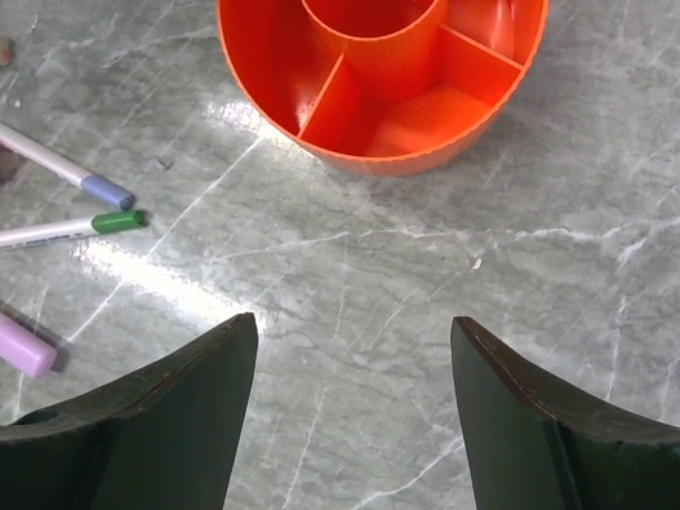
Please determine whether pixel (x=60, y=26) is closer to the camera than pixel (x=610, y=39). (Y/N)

N.

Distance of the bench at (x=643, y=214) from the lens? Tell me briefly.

Roughly 11.6 in.

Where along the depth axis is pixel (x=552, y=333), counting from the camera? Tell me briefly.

It's about 12.0 in away.

